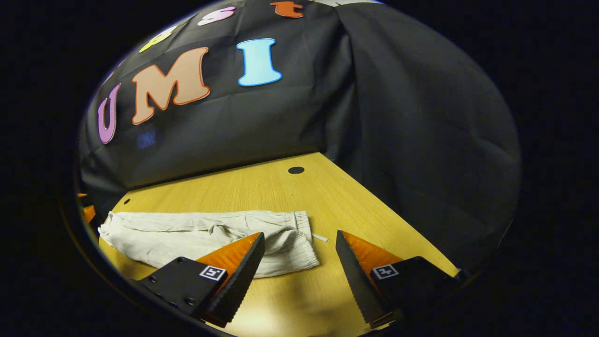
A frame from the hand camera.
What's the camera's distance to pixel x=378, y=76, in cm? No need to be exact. Approximately 46 centimeters.
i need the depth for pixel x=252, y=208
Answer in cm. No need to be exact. 31 centimeters from the camera.
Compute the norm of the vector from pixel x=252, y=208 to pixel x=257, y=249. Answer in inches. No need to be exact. Estimated: 8 inches.
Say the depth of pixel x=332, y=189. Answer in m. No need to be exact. Around 0.37 meters.
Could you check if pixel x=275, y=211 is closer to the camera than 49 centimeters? Yep.
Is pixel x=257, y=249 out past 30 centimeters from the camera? Nope.
